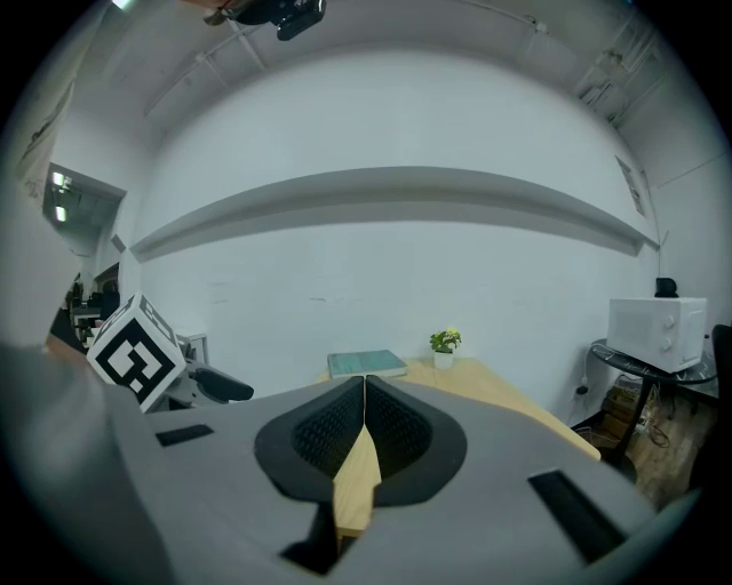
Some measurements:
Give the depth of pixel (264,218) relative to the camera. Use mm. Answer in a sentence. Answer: I'd say 782 millimeters.
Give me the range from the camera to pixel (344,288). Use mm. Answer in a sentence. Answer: I'd say 729 millimeters.
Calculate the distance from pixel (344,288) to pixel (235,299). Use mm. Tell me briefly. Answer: Approximately 621 millimeters.
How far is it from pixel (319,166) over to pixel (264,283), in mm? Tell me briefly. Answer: 589 millimeters or so.
